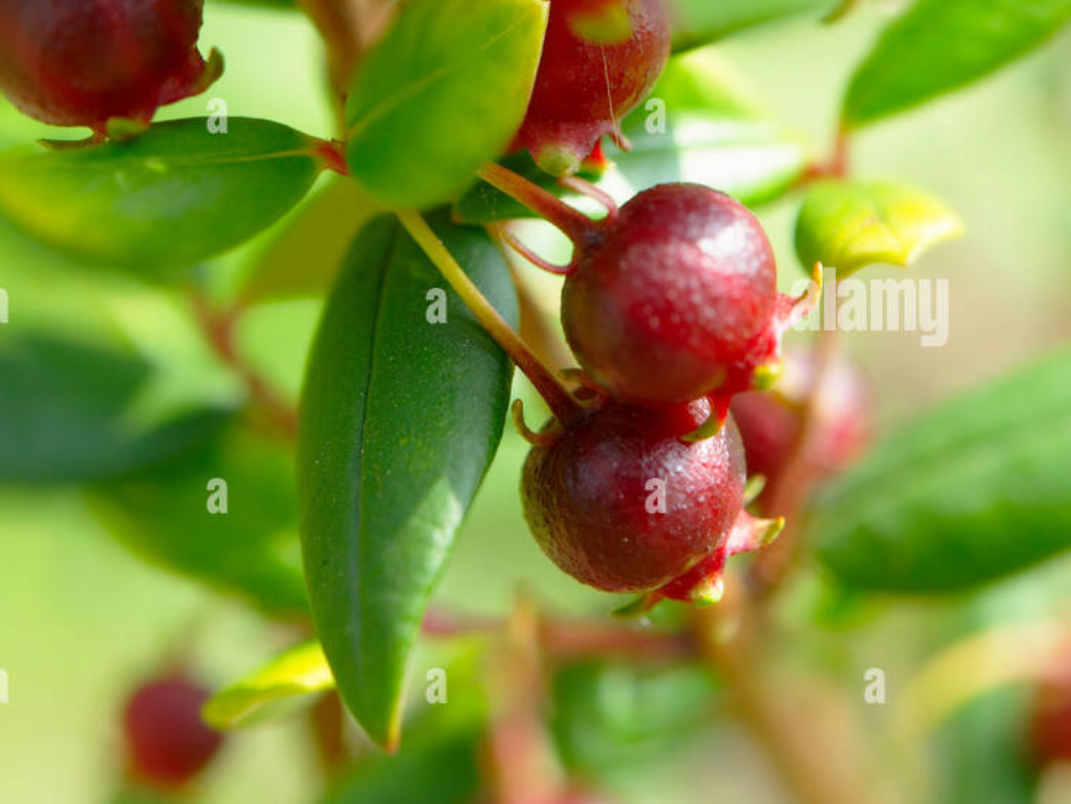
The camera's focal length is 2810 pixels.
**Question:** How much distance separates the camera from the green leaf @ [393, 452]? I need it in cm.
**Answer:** roughly 9.6 cm

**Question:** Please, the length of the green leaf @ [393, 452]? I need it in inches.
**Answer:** roughly 0.7 in

